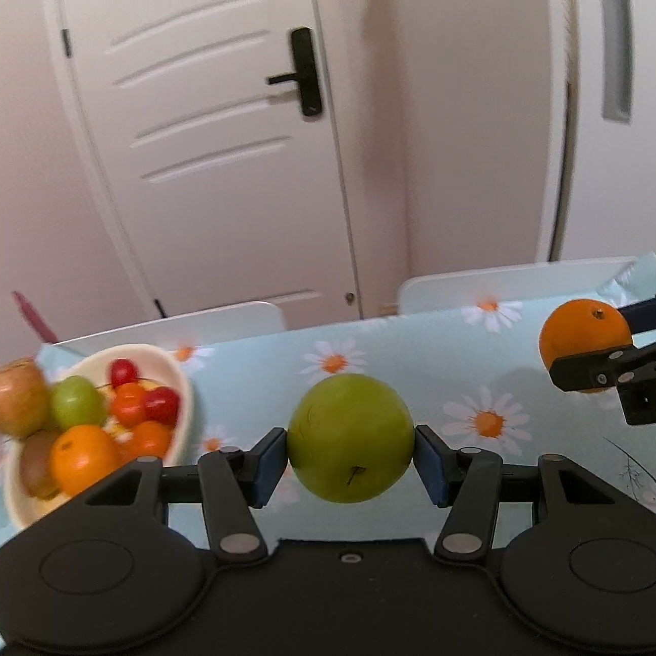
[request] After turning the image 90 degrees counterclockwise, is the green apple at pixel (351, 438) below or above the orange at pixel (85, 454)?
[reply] Above
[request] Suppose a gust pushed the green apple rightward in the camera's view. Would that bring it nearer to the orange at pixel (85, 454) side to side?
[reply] No
